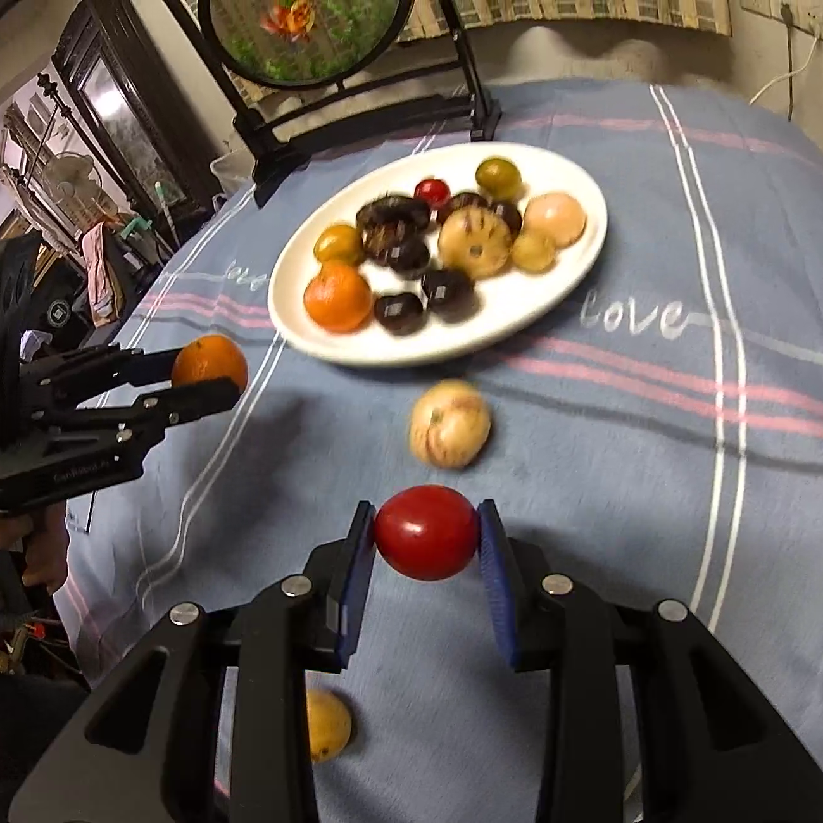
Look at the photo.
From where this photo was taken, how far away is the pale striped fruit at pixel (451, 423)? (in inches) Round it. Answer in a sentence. It's roughly 7 inches from the lens.
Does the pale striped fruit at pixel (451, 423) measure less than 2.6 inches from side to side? yep
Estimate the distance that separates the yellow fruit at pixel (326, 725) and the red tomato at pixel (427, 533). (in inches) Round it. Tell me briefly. Roughly 4 inches.
